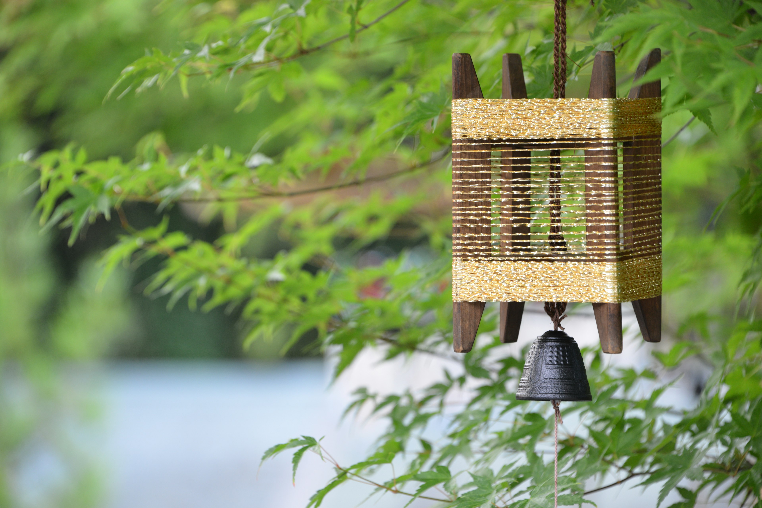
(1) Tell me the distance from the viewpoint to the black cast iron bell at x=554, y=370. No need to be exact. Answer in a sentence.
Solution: The black cast iron bell at x=554, y=370 appears at a camera distance of 52 cm.
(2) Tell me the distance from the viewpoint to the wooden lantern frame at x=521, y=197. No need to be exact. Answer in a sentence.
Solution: The wooden lantern frame at x=521, y=197 appears at a camera distance of 51 cm.
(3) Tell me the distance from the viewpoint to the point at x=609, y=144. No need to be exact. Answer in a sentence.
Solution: The point at x=609, y=144 appears at a camera distance of 50 cm.
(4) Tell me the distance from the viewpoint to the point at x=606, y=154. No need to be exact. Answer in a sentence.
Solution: The point at x=606, y=154 appears at a camera distance of 50 cm.
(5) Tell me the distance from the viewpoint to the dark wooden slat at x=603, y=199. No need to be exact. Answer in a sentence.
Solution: The dark wooden slat at x=603, y=199 appears at a camera distance of 50 cm.
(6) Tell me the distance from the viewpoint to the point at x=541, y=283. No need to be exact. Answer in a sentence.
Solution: The point at x=541, y=283 appears at a camera distance of 50 cm.
